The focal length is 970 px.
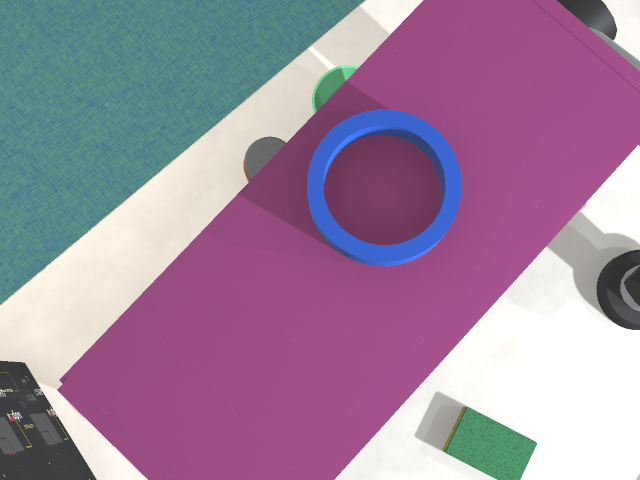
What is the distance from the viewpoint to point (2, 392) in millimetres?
1042

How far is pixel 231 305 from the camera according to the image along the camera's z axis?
2.016ft

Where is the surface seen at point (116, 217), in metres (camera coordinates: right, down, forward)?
(-0.256, -0.028, 1.219)

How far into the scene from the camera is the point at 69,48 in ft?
6.364

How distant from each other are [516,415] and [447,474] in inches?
4.34

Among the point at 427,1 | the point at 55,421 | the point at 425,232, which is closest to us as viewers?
the point at 425,232

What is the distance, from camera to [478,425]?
1145 mm

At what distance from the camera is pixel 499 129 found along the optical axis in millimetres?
630

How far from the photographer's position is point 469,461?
3.738 ft

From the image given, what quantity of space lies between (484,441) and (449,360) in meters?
0.107

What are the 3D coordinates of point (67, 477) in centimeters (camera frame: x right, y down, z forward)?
(-27.9, 26.2, 107.0)

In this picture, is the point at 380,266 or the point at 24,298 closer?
the point at 380,266

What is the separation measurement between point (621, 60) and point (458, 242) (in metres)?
0.163

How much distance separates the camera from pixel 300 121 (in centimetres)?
123.5

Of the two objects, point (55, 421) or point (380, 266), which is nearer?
point (380, 266)

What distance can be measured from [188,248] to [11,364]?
60.2cm

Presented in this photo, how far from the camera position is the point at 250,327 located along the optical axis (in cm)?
61.2

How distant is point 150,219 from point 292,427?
2.170ft

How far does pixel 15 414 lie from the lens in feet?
3.402

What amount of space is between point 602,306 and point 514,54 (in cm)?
62.2

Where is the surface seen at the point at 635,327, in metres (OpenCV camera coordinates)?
(0.378, 0.105, 1.161)

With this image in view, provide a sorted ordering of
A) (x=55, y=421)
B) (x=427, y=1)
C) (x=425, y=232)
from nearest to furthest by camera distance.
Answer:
(x=425, y=232) → (x=427, y=1) → (x=55, y=421)
